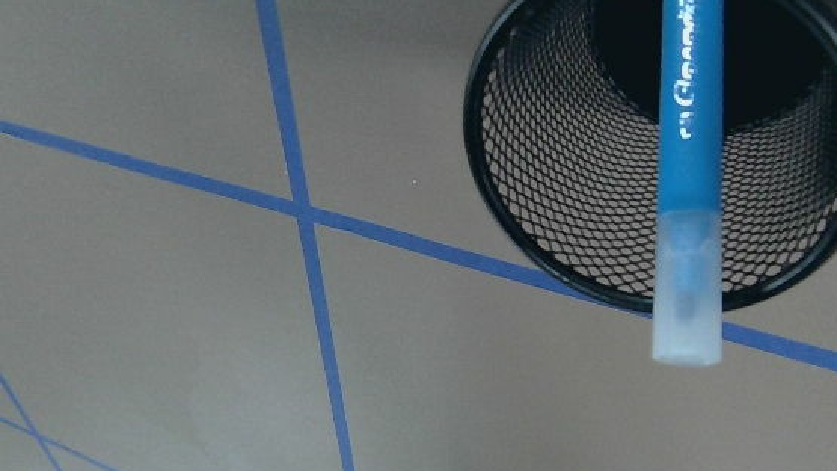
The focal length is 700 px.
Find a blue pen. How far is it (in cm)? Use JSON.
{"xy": [688, 340], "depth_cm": 16.4}
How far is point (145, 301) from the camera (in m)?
0.474
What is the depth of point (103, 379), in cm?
57.6
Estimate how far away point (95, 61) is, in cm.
35.2
